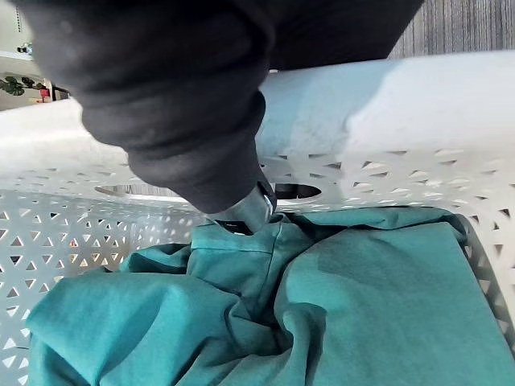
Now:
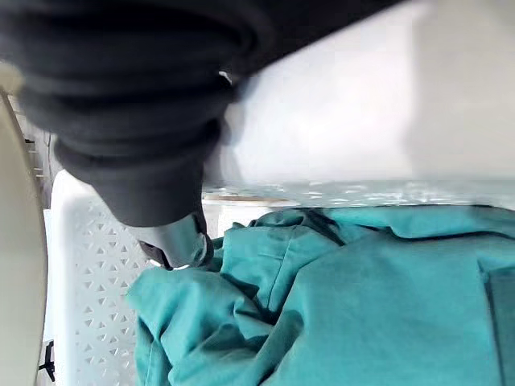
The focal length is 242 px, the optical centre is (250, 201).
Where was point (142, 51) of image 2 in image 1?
on the gripper
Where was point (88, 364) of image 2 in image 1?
out of view
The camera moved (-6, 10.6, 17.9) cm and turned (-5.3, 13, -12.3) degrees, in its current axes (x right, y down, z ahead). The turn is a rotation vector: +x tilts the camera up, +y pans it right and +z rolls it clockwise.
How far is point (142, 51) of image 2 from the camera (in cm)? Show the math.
Match in image 1: it moves with the camera, so can't triangulate
Depth by eye: about 4.1 cm
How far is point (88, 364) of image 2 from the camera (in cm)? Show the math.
Match in image 1: out of view, so can't triangulate
Depth by eye: about 17.2 cm
